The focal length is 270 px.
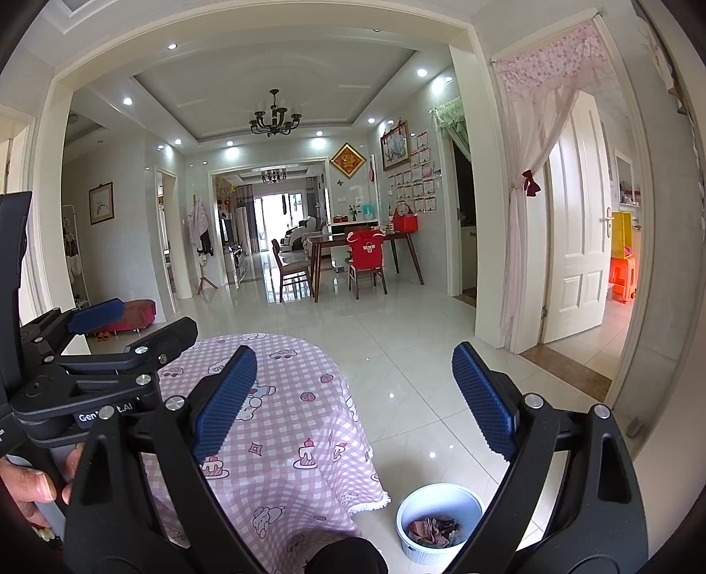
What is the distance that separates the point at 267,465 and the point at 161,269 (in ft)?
11.460

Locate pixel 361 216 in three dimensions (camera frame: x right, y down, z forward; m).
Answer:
(0.106, -0.987, 4.821)

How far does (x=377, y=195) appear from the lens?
15.026 ft

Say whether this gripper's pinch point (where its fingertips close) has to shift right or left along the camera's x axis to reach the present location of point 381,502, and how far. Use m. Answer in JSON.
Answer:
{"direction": "right", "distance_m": 0.062}

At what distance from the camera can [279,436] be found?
35.0 cm

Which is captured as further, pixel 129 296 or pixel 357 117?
pixel 357 117

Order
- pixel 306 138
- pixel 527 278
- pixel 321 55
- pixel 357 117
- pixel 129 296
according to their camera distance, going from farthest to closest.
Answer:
pixel 306 138 > pixel 357 117 > pixel 129 296 > pixel 321 55 > pixel 527 278

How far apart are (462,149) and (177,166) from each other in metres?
4.177

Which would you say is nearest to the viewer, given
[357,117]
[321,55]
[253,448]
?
[253,448]

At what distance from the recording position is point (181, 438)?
5.5 centimetres

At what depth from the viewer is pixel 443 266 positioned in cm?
300.6

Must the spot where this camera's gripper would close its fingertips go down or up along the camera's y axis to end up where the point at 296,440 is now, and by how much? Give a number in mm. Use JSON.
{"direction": "down", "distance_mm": 215}

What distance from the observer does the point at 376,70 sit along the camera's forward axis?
2.429 metres

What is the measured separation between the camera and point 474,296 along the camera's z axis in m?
2.781

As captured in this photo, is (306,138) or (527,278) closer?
(527,278)

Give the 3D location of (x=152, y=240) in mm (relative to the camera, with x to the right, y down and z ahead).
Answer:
(-2501, -380, 2660)

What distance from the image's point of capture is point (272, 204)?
204.61 inches

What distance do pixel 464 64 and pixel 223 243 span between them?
4.635 m

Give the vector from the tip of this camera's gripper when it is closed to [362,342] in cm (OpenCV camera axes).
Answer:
(5.6, 52.2, 197.4)

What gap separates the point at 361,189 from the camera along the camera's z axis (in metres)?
4.809

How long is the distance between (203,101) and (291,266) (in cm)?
242.0

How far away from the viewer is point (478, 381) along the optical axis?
0.090 m

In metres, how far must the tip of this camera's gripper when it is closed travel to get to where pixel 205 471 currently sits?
0.350

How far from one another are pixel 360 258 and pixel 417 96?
2.139m

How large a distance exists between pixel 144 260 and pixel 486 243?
11.675ft

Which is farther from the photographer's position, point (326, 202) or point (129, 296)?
point (326, 202)

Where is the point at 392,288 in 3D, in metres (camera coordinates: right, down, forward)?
(0.479, 0.220, 3.493)
